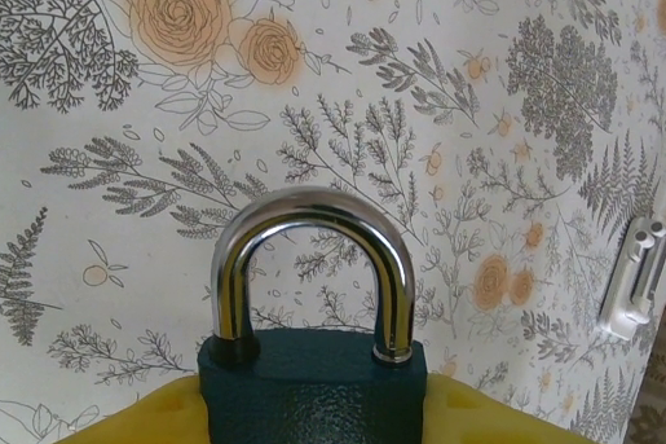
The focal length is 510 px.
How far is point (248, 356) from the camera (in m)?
0.082
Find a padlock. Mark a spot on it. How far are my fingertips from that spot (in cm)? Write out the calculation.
Where the fingertips would meet: pixel (320, 407), depth ~ 9.4 cm
Padlock: pixel (316, 413), depth ~ 7.7 cm
Ahead = object depth - fingertip depth = 7.7 - 9.4 = -1.7 cm
Right of the fingertips ~ -0.1 cm
Down from the fingertips ~ -0.5 cm
Total distance = sqrt(ahead**2 + right**2 + down**2) = sqrt((-1.7)**2 + (-0.1)**2 + (-0.5)**2) = 1.8 cm
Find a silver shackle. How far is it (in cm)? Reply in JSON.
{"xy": [304, 206], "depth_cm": 7.1}
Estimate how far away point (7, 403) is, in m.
0.177
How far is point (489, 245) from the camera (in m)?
0.335
